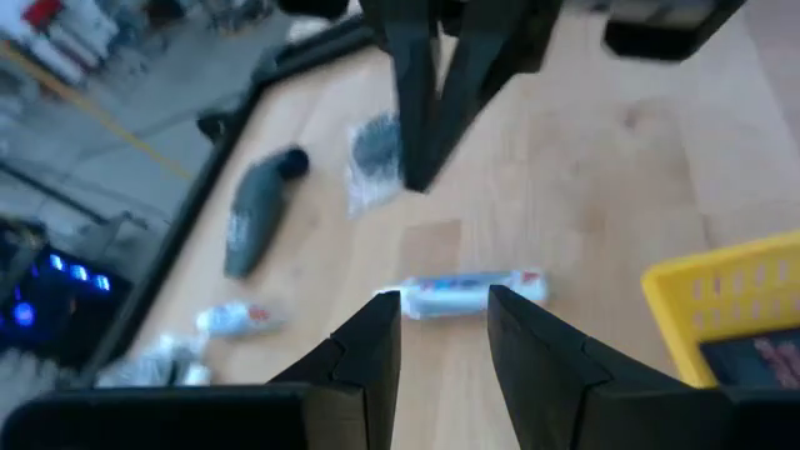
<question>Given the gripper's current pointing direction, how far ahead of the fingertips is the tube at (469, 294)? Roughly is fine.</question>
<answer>112 mm ahead.</answer>
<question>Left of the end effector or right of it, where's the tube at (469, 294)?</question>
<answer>Pretty sure it's right.</answer>
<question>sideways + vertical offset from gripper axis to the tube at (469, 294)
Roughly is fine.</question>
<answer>It's 28 mm to the right and 61 mm down.</answer>
